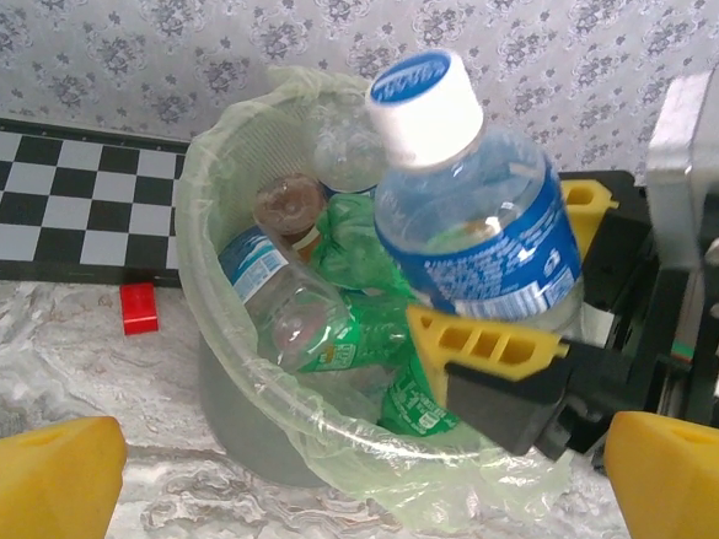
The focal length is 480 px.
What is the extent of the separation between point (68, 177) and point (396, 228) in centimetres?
48.0

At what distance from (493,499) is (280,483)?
0.880 feet

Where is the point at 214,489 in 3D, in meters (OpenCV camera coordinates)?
(-0.132, 0.200, 0.439)

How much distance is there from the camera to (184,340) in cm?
50.0

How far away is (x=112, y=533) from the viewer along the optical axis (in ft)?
1.30

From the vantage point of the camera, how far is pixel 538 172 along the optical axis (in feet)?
0.48

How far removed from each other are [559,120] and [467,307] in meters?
0.64

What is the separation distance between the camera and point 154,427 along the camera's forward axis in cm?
44.8

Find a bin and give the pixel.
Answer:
(357, 322)

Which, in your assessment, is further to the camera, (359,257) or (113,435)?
(359,257)

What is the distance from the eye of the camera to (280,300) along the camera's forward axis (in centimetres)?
25.8

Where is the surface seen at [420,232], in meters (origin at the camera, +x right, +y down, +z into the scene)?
(0.020, -0.012, 0.157)

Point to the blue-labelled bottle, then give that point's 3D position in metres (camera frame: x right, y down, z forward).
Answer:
[479, 217], at (0.036, -0.016, 0.146)

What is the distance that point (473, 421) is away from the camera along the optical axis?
0.18 metres

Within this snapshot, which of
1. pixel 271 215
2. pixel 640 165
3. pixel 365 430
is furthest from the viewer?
pixel 640 165

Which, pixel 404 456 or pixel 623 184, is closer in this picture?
pixel 623 184

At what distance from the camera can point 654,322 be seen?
0.15 metres

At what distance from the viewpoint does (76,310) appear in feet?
1.57

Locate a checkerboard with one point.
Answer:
(69, 200)

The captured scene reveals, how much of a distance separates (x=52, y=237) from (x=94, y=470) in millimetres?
466
